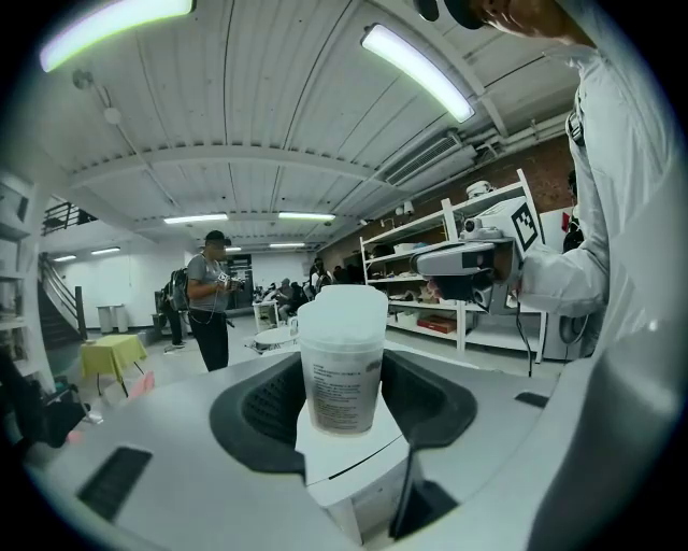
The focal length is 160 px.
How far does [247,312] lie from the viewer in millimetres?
6372

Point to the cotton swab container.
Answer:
(342, 359)

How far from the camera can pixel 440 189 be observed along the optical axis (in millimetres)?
2675

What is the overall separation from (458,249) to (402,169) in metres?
2.90

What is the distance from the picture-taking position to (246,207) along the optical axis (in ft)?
10.95

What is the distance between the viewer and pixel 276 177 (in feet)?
8.30

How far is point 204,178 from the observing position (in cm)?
200.4

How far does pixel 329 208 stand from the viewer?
13.658ft

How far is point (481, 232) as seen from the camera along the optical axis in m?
0.19

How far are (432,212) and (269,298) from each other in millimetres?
4504

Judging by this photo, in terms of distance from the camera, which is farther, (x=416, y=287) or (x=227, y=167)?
(x=416, y=287)

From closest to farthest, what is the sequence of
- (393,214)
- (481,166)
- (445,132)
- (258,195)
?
(445,132), (481,166), (258,195), (393,214)

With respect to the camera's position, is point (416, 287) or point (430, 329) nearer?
point (430, 329)

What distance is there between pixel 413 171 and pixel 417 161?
17.4 cm

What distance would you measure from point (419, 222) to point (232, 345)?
4.57 m

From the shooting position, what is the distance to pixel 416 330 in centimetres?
260.1

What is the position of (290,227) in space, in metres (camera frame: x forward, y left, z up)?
(5.194, 1.736, 1.432)

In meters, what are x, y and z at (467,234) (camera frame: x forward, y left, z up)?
(0.224, -0.200, 0.059)
